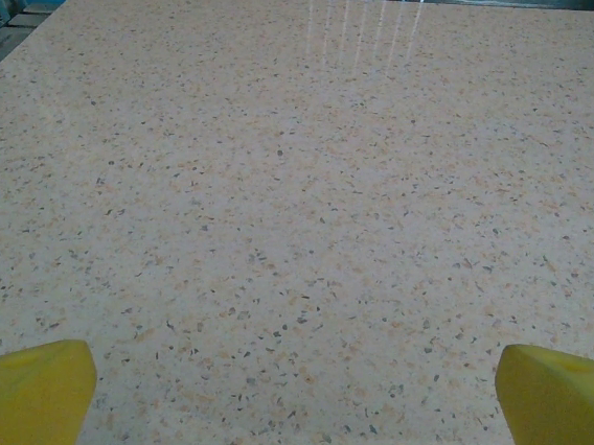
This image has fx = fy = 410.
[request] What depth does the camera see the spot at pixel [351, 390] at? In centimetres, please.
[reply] 15.7 centimetres.
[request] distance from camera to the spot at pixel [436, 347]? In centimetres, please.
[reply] 17.0 centimetres.
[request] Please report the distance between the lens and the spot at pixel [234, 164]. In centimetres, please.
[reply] 23.7 centimetres.
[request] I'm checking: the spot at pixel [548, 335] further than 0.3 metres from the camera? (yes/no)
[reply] No.
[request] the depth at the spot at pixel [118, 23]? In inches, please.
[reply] 13.8 inches.
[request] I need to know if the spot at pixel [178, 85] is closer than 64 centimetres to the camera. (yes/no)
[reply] Yes.
